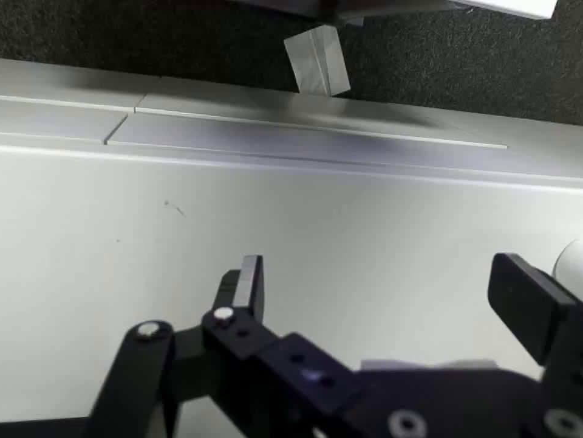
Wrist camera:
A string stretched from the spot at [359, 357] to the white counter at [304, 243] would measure 16.8 centimetres.
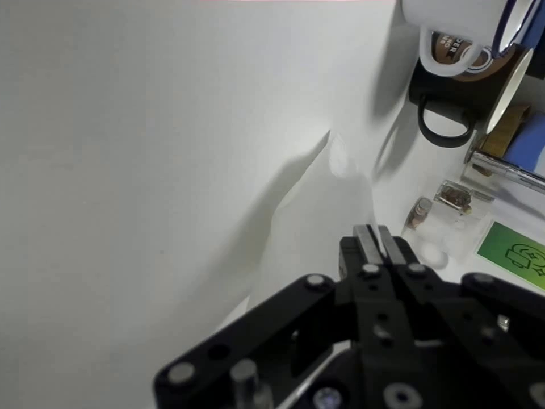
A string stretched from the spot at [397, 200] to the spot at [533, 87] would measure 89.0 centimetres.
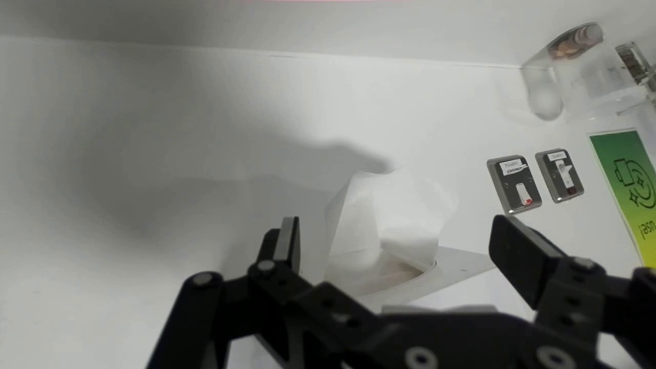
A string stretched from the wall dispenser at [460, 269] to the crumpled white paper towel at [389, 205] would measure 7.6 centimetres.
